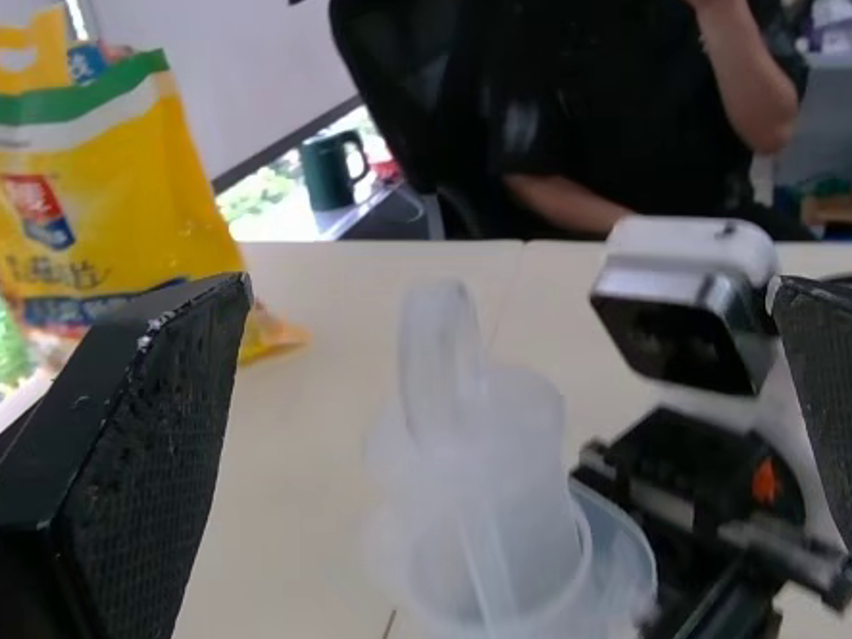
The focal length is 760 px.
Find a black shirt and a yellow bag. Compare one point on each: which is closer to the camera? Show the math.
Black shirt: pixel (604, 87), depth ~ 100.4 cm
Yellow bag: pixel (75, 187), depth ~ 50.9 cm
Comparison: 50.9 < 100.4
Closer to the camera: yellow bag
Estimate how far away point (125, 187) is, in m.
0.524
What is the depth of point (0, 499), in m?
0.058
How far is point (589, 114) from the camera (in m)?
1.023
